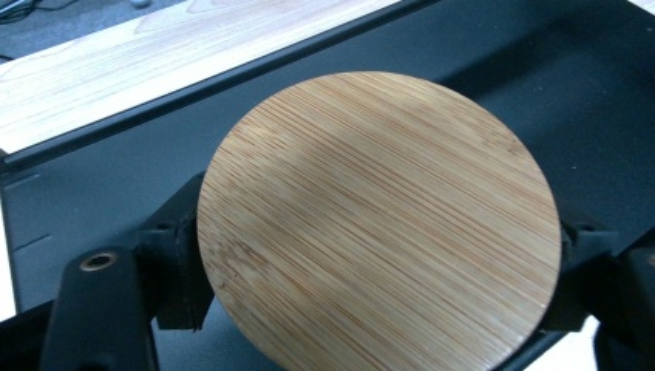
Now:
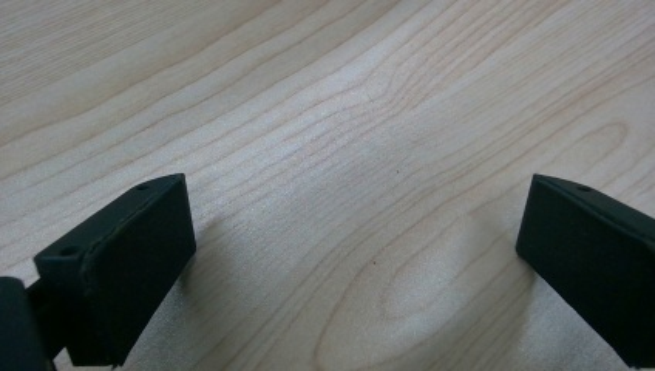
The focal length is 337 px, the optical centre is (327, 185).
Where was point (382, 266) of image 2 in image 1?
out of view
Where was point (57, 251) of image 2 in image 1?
on the gripper
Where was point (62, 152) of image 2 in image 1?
out of view
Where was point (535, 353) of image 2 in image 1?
out of view
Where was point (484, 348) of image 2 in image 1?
out of view
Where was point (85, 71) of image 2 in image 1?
out of view
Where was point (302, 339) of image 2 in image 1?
out of view
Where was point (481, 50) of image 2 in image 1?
out of view
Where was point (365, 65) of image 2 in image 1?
out of view
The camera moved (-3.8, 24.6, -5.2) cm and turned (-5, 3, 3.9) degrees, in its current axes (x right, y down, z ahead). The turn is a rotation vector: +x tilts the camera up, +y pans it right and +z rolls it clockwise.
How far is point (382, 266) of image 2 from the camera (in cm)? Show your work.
Match in image 1: out of view, so can't triangulate
Depth by eye ~ 9.9 cm
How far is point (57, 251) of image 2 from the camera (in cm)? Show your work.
Match in image 1: it moves with the camera, so can't triangulate
Depth by eye ~ 5.5 cm
